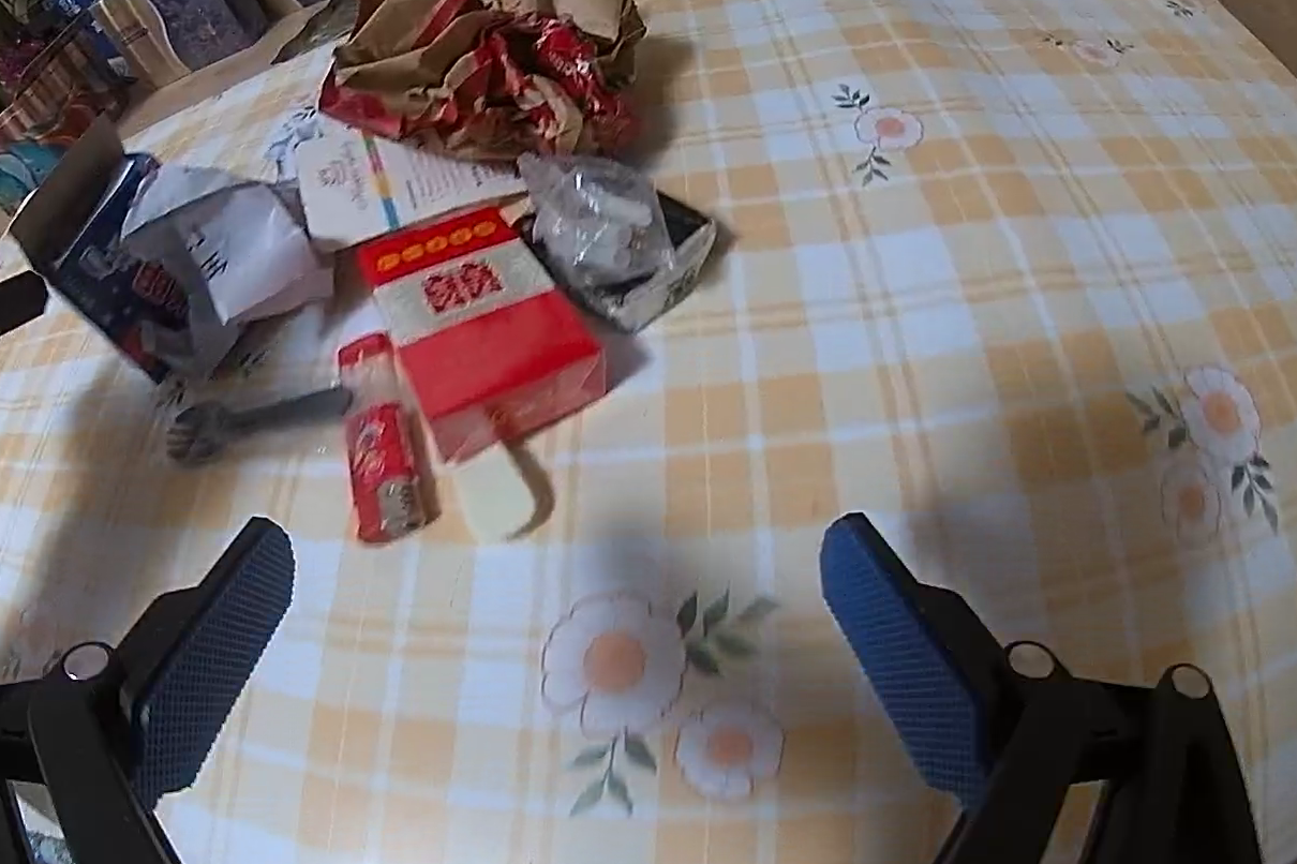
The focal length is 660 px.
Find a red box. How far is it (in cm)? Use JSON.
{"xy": [482, 323], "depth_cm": 20.4}
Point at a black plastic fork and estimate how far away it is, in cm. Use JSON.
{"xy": [253, 421], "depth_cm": 24.4}
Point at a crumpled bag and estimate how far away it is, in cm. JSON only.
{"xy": [494, 66], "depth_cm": 23.6}
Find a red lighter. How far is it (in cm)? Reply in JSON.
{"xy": [381, 447], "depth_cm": 21.1}
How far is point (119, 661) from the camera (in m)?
0.063
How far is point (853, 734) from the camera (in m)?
0.129
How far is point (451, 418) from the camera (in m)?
0.187
